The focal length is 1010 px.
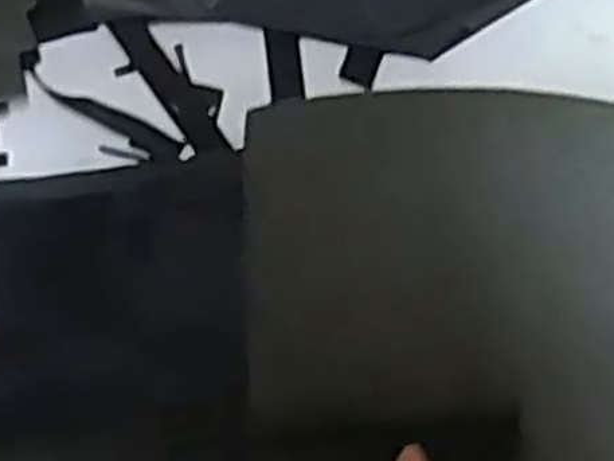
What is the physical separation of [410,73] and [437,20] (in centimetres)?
3.6

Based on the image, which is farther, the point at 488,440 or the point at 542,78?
the point at 542,78

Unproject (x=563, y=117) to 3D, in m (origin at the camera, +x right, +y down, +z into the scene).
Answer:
(0.101, -0.044, 0.399)

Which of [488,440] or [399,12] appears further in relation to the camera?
[399,12]

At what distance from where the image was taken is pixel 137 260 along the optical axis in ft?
1.682

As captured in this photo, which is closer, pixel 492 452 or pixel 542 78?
pixel 492 452

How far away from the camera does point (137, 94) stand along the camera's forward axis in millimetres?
571

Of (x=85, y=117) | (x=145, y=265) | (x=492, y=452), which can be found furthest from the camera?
(x=85, y=117)

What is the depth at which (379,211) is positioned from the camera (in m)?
0.415

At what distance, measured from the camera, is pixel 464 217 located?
1.335 feet

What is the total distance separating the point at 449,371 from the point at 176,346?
15.5 centimetres

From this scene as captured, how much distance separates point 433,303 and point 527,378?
4.8 centimetres

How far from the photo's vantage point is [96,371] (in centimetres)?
49.8

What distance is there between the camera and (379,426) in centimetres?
39.9

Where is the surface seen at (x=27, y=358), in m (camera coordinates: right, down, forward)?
(-0.139, 0.064, 0.504)

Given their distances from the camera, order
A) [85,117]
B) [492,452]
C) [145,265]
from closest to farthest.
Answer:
[492,452] → [145,265] → [85,117]

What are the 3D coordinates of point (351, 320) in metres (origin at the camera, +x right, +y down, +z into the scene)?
(0.018, 0.037, 0.411)

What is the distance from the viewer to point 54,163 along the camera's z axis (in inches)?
21.88

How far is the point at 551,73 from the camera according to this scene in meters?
0.575

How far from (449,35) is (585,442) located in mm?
280

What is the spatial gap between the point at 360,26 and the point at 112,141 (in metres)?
0.155

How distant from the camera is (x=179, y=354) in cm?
49.5

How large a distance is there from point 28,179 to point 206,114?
0.101 m
